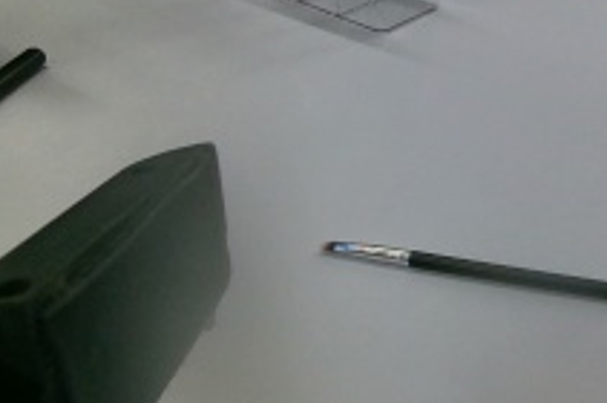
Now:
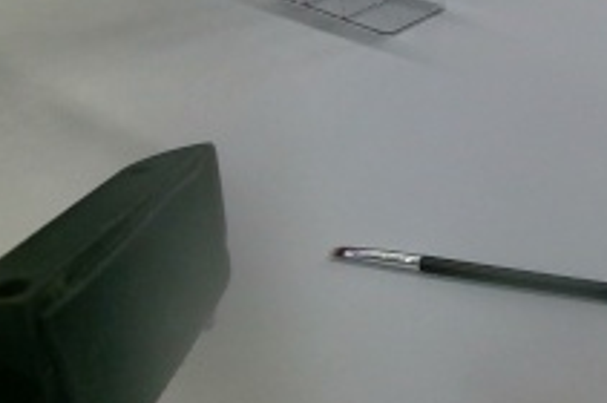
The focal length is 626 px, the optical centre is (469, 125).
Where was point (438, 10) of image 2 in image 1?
[432, 8]
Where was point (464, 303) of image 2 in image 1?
[454, 299]
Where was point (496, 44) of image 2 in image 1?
[489, 43]
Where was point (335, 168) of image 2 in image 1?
[327, 164]
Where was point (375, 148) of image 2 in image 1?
[368, 144]
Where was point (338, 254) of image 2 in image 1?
[328, 249]
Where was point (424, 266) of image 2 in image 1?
[414, 261]
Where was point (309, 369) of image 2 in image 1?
[299, 362]
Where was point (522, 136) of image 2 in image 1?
[513, 135]
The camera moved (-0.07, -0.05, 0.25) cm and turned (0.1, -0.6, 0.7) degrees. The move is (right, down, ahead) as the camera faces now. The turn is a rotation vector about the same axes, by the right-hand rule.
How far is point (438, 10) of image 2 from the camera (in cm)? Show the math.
Match in image 1: (432, 8)
Lens distortion: small
Without the rotation = (432, 8) rotated by (-0.1, 0.6, -0.7) degrees = (437, 10)
Parallax in x = 437 − 438 = -1 px, too small to triangulate
Depth by eye ≈ 43.5 cm
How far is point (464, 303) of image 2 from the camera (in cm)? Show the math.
Match in image 1: (454, 299)
Lens distortion: small
Without the rotation = (454, 299) rotated by (-0.1, 0.6, -0.7) degrees = (463, 300)
Parallax in y = 300 − 303 = -3 px, too small to triangulate
Depth by eye ≈ 22.3 cm
